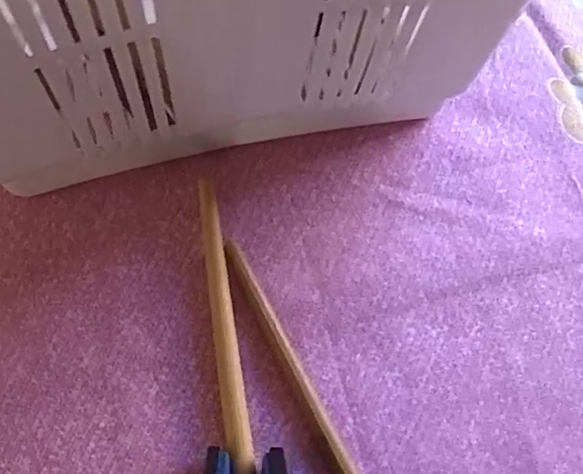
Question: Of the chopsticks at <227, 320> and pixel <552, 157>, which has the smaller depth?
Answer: chopsticks at <227, 320>

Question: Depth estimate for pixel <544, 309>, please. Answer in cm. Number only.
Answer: 14.4

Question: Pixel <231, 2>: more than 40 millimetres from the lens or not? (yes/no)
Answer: Yes

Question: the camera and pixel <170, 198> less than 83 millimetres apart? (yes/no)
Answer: No

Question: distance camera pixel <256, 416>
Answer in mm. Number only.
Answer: 126

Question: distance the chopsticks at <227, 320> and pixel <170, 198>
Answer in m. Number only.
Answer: 0.037

